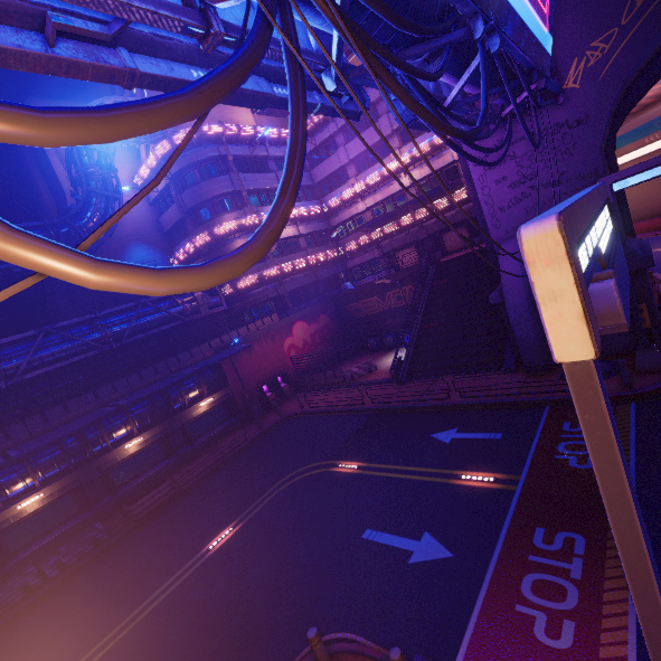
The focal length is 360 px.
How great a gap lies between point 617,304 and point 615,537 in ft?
8.33

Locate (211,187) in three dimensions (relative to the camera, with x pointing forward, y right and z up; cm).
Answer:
(2980, -976, 1175)

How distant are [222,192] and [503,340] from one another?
2435 centimetres

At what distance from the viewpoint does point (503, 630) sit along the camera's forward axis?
22.7 feet

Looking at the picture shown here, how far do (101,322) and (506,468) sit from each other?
71.6 feet

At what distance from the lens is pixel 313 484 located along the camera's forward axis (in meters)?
14.9

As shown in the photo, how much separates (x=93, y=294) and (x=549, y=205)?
105ft

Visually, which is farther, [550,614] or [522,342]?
[522,342]

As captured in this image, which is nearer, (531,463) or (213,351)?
(531,463)

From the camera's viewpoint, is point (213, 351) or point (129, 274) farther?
point (213, 351)

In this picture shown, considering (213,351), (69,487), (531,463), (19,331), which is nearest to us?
(531,463)

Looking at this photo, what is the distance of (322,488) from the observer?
14401mm

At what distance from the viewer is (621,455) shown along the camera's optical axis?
102 inches

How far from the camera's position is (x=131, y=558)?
14768 millimetres

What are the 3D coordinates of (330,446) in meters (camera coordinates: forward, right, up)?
(17.80, 0.00, -5.85)

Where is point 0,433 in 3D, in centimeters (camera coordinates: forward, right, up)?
(1730, -1603, -502)

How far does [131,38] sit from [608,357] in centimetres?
1875

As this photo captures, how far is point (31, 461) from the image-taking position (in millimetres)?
18132

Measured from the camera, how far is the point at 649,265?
1357cm

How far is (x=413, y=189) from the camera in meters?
32.3

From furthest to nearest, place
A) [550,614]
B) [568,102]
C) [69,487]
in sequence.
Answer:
[69,487], [568,102], [550,614]

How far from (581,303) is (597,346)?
33 cm

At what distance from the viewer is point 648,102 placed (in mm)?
30592
